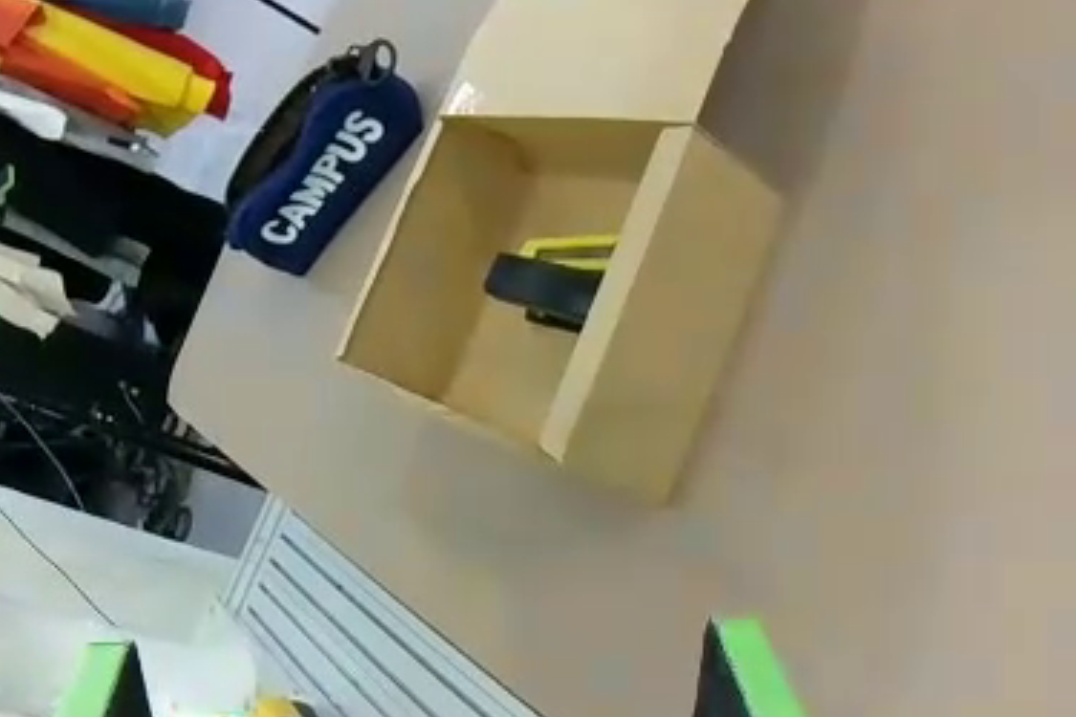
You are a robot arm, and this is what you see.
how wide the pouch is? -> 114 mm
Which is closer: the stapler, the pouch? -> The stapler
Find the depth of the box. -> 504 mm
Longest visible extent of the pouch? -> 214 mm
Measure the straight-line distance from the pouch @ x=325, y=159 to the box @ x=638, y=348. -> 445 mm
